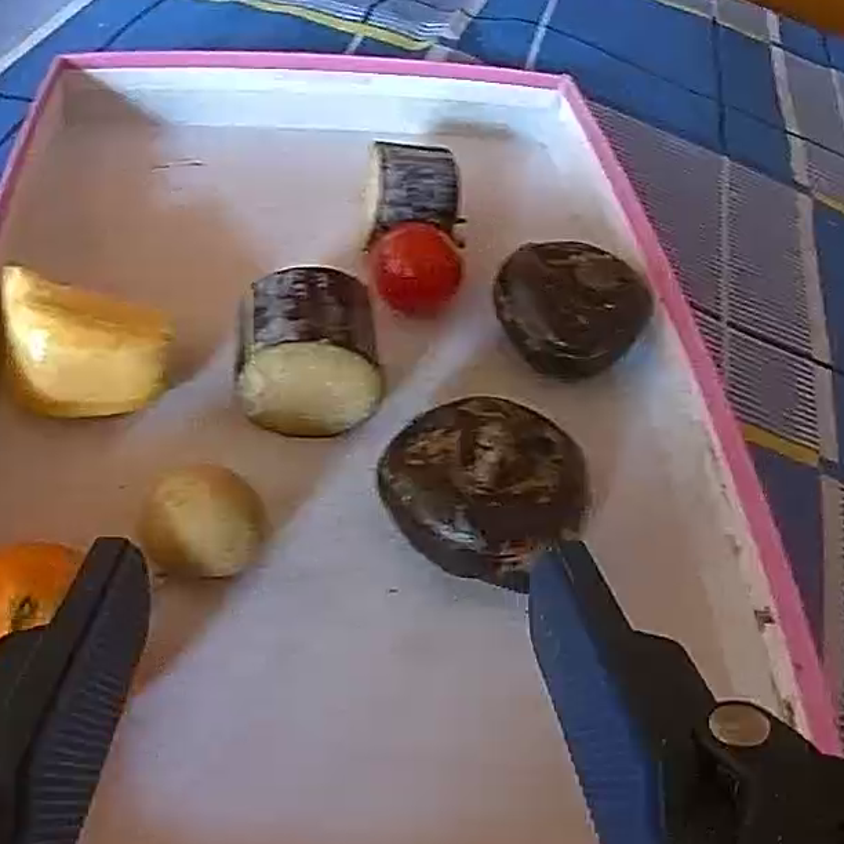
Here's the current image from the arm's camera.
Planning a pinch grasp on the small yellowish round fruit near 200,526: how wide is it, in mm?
28 mm.
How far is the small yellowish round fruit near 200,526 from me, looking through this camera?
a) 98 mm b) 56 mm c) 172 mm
c
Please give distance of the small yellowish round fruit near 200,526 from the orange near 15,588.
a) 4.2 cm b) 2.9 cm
a
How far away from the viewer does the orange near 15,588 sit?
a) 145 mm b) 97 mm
a
